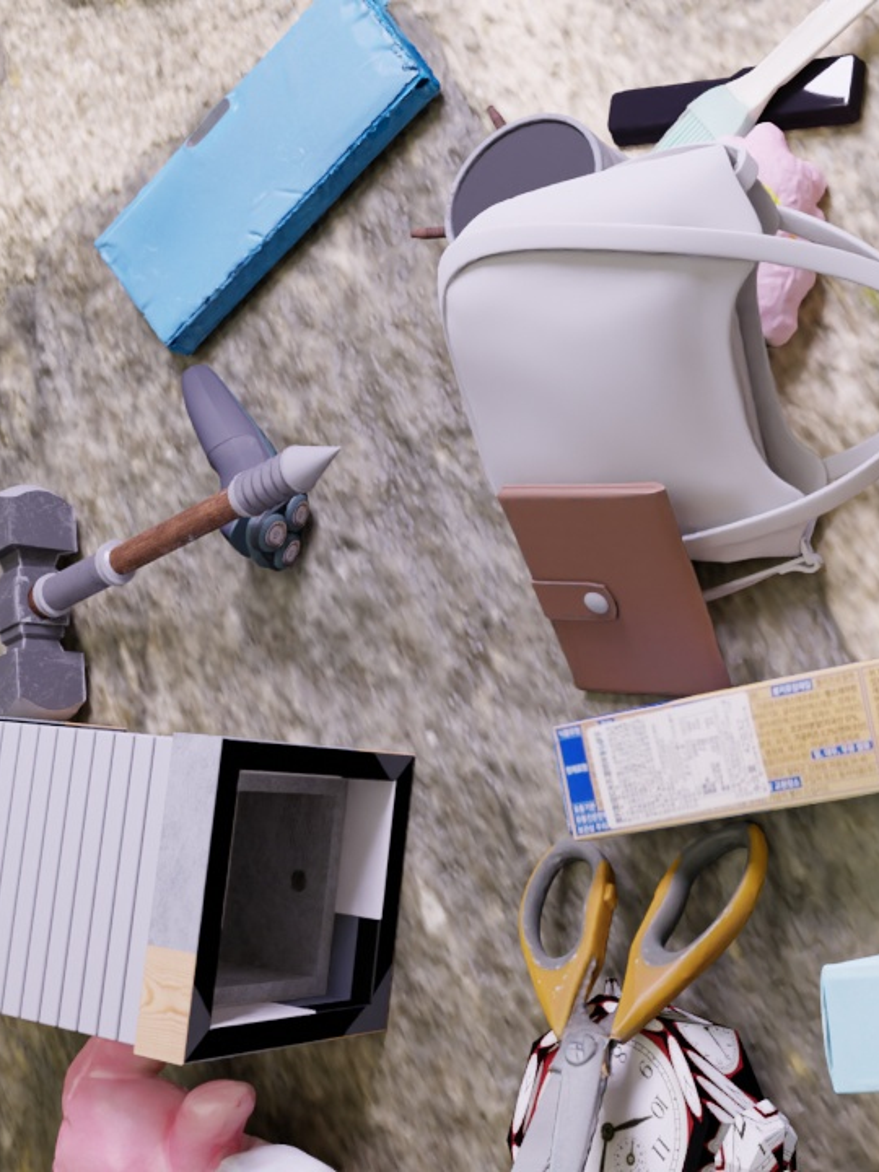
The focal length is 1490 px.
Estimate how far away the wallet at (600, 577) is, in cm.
68.5
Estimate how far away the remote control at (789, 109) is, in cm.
74.0
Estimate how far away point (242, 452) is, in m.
0.831
